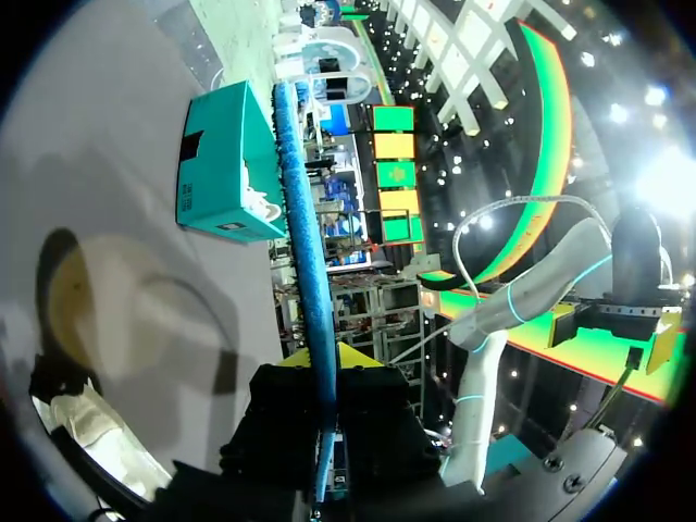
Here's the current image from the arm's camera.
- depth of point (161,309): 0.9 feet
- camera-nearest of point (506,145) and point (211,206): Point (211,206)
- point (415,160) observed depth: 21.7 feet
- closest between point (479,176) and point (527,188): Point (527,188)
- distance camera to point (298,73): 13.8 feet
